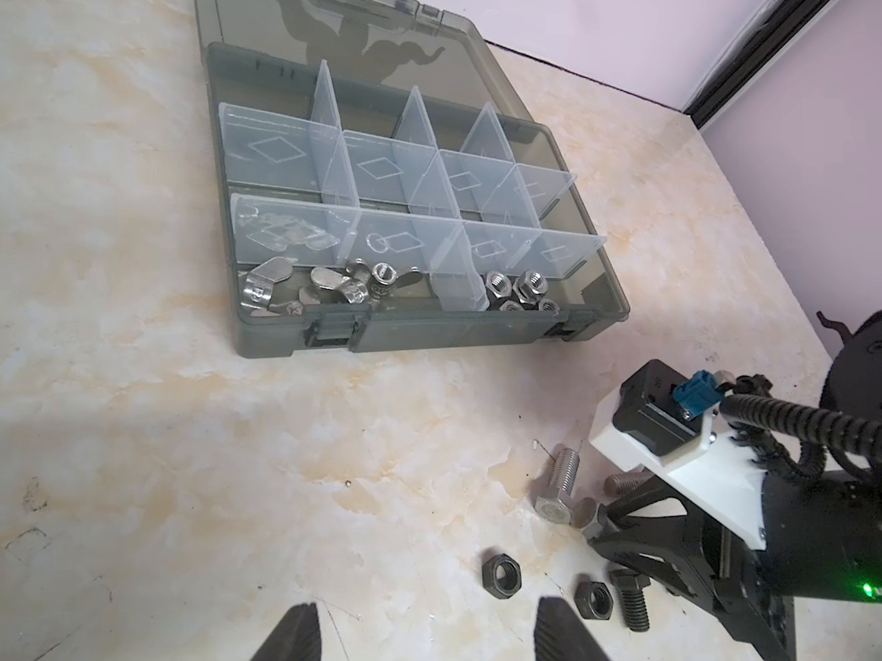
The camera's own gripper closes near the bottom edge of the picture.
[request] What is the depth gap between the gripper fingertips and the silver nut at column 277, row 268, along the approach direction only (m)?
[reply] 0.216
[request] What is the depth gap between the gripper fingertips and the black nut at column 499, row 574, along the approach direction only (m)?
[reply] 0.132
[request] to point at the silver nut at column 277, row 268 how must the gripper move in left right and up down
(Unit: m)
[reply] left by 0.087; up by 0.018
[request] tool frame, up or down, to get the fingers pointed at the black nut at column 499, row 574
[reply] down
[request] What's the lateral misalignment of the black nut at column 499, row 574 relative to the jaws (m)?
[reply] right by 0.050
